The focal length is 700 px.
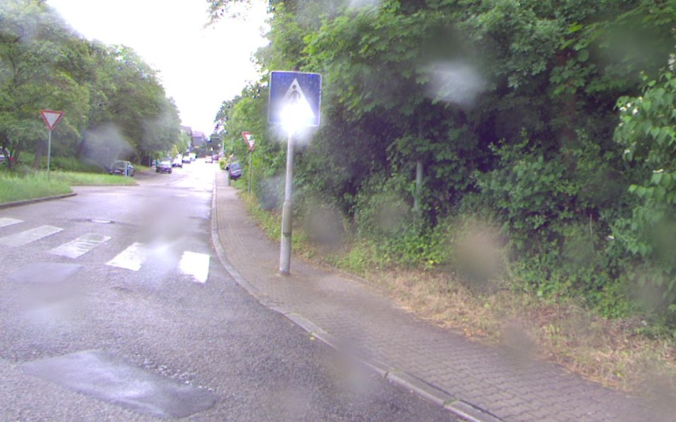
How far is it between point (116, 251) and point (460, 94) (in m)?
6.88

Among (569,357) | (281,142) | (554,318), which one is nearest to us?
(569,357)

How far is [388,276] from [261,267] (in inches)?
108

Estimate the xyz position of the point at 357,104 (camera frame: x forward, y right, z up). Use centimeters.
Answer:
(1053, 32, 153)

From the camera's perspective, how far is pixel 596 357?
21.9 ft

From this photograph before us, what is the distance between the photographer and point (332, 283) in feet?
35.3

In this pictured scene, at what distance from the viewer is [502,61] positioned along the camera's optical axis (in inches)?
332

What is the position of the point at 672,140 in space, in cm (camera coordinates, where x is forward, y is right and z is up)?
(627, 310, 64)

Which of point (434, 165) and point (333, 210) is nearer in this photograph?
point (434, 165)

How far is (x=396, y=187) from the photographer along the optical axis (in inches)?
443

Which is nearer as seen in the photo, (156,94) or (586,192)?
(586,192)

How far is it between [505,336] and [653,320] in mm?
1580

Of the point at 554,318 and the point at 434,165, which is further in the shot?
the point at 434,165

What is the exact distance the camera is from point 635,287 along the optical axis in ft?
25.5

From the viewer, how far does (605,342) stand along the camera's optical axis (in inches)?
284

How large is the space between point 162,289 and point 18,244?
4.15 m

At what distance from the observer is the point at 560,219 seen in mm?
8649

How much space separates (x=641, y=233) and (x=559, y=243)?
1689 millimetres

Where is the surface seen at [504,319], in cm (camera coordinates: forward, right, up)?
(813, 197, -123)

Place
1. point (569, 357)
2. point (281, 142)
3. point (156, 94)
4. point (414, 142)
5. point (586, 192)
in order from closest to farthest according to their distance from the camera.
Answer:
point (569, 357), point (586, 192), point (414, 142), point (281, 142), point (156, 94)

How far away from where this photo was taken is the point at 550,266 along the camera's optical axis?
29.1 ft

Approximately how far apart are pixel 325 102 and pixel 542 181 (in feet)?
15.0

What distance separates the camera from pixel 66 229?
1531 centimetres
